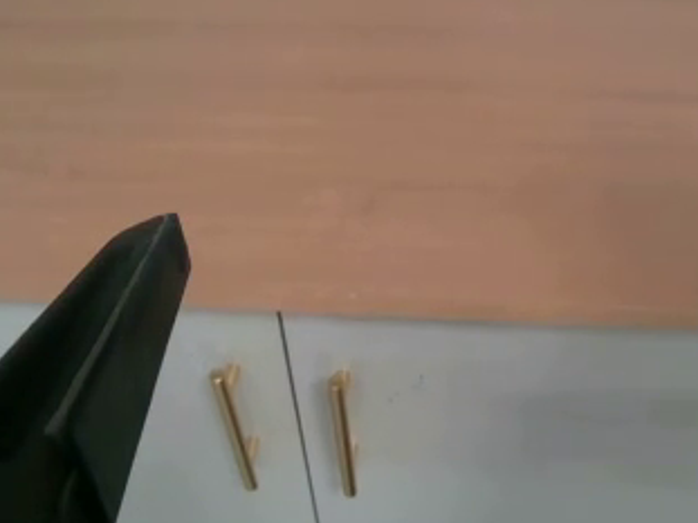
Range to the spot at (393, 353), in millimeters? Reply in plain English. From the viewpoint of this photo, the spot at (393, 353) is 492 millimeters away.
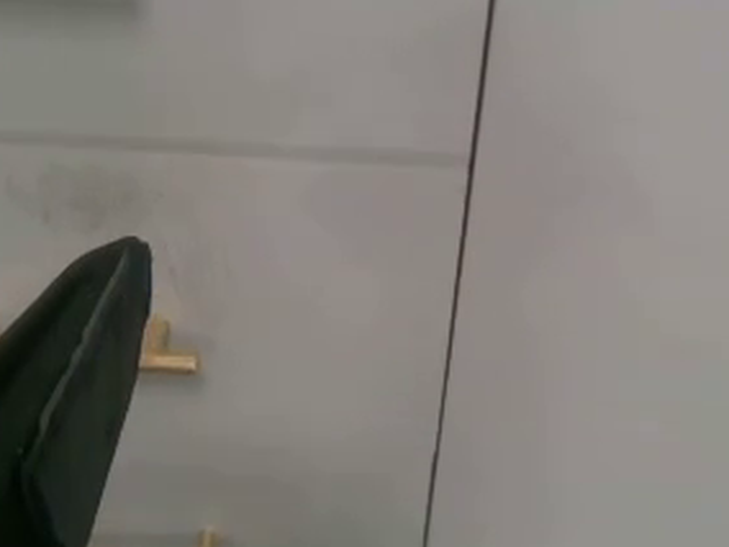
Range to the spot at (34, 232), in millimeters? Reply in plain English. From the viewpoint of this photo, the spot at (34, 232) is 434 millimeters away.
